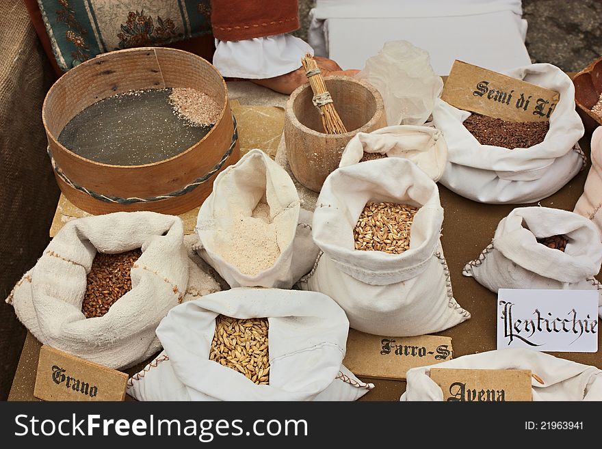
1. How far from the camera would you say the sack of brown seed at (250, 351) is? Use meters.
1.068
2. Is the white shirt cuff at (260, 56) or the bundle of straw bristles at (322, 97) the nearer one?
bundle of straw bristles
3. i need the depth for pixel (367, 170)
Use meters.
1.084
